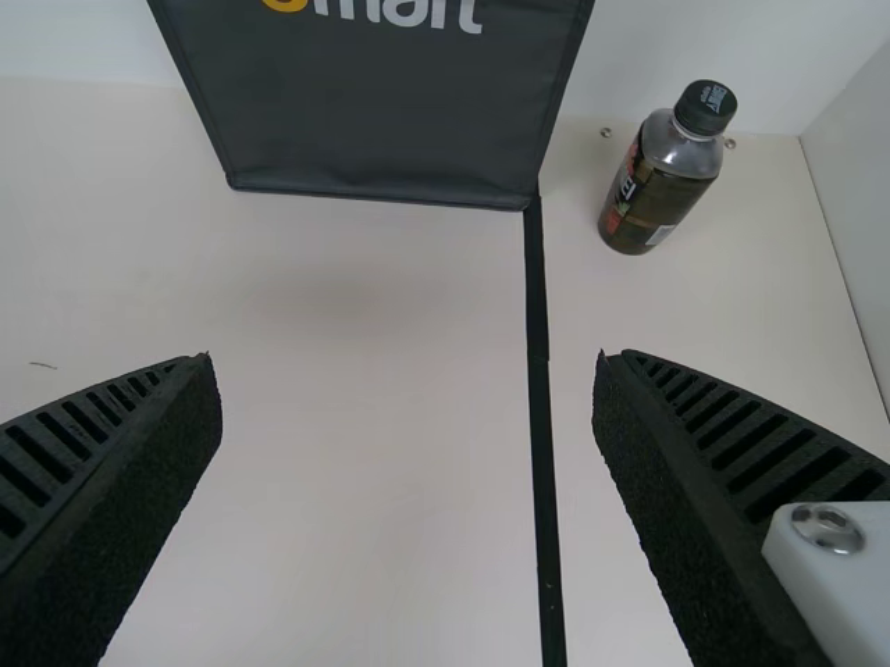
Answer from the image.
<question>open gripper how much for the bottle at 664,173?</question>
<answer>approx. 7.0 centimeters</answer>
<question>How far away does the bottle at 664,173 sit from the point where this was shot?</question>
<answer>approx. 43.1 centimeters</answer>
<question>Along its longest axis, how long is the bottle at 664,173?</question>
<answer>approx. 16.5 centimeters</answer>
